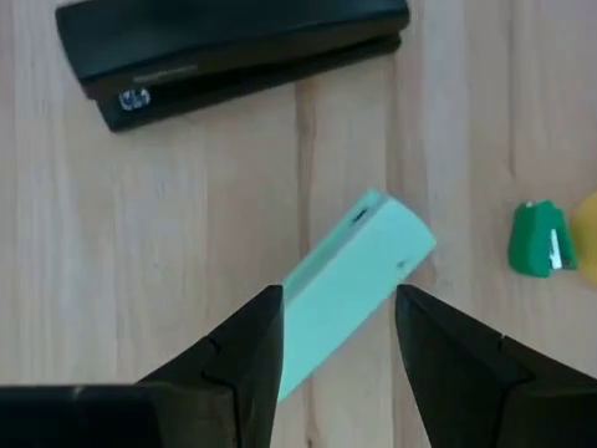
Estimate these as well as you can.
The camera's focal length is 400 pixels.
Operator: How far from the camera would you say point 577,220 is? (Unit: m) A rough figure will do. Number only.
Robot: 0.22
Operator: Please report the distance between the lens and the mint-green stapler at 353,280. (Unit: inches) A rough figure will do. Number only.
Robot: 6
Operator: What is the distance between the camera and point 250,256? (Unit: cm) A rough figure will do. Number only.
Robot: 21
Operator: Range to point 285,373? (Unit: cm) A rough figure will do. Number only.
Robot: 17
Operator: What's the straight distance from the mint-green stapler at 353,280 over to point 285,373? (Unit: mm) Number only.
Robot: 49
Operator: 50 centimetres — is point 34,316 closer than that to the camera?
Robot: yes
